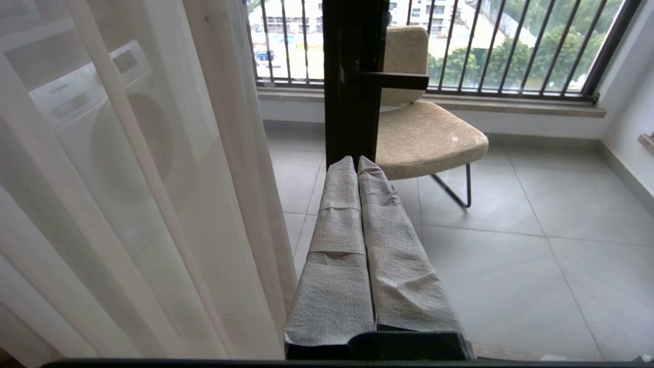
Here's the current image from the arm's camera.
For my depth test, please say which of point (501, 130) and point (525, 325) is the farther object.
=> point (501, 130)
Say whether point (312, 67) is located less than 300cm from the camera that shot this. Write 1 for yes and 0 for no.
=> 1
Depth-wise, how much farther is point (517, 64) than point (541, 351), in centimeters? Number only.
=> 69
I want to know how far point (461, 82) is from the camera. I need it in centimeters. Number only.
=> 195
What's the spatial distance between point (312, 67) and point (541, 351), in centimeters? Number only.
=> 177
How far is point (461, 82) located from point (459, 40), in centimeters? Number only.
=> 24
How far into the scene is point (459, 40), counting from the camera, in centimeters? Number only.
=> 181
